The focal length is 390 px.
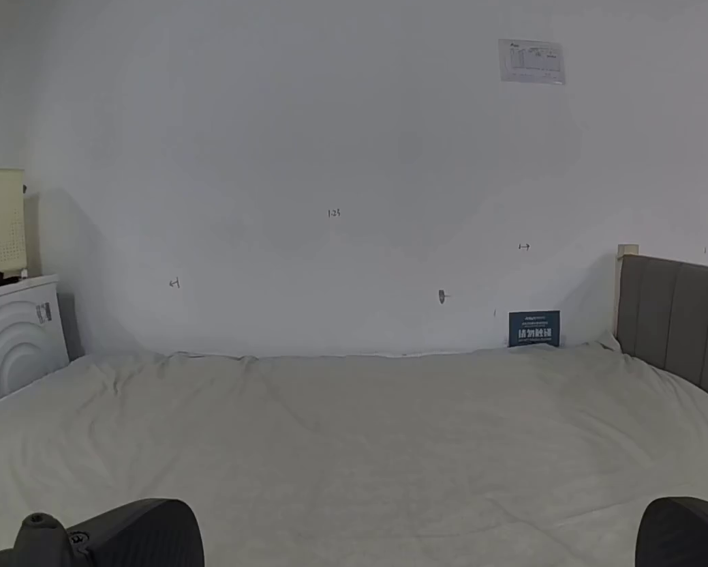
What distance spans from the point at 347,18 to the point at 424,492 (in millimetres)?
1411

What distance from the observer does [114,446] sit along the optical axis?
673 millimetres

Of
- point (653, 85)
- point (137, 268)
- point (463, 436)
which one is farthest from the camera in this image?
point (137, 268)

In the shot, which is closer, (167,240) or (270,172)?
(270,172)

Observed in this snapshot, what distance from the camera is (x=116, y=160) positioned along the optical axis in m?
1.396

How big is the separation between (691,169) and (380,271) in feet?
3.986

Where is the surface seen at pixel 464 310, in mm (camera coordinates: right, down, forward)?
(358, 85, 1223)

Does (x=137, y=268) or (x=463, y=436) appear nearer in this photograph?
(x=463, y=436)

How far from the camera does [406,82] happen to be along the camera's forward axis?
45.95 inches

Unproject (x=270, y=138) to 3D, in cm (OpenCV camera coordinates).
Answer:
(-29.9, -49.6, 127.1)

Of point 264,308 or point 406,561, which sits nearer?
point 406,561

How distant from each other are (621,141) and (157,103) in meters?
1.722

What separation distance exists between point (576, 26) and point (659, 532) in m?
1.536

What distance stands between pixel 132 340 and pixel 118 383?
0.492 metres

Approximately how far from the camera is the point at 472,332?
1225 millimetres

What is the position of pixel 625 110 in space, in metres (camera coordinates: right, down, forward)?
(0.907, -0.632, 1.031)

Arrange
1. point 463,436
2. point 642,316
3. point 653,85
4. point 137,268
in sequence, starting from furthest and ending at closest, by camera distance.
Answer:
point 137,268, point 653,85, point 642,316, point 463,436

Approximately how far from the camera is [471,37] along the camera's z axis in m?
1.105

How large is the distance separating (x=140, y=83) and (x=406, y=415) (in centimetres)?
159.5

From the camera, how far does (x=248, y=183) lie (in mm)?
1303

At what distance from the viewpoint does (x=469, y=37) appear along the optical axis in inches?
43.54

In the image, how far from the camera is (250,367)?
116.1 cm

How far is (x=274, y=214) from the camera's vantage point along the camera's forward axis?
4.263 ft
